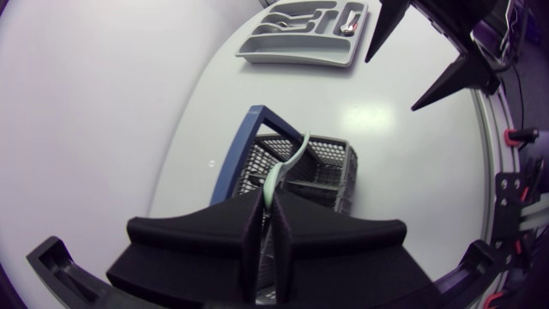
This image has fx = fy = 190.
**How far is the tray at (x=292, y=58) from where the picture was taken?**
45.0 centimeters.

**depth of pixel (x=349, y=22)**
44.9 centimeters.

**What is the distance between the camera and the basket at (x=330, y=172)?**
32.3 centimeters.

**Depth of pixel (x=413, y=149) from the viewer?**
26.2 centimeters.

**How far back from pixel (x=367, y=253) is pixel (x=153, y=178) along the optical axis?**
57.8 centimeters.

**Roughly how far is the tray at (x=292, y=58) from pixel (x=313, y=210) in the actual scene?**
45.0 centimeters.

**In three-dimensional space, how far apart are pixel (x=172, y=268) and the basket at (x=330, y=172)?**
32.0 centimeters.

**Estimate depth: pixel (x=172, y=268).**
3.4 centimeters.

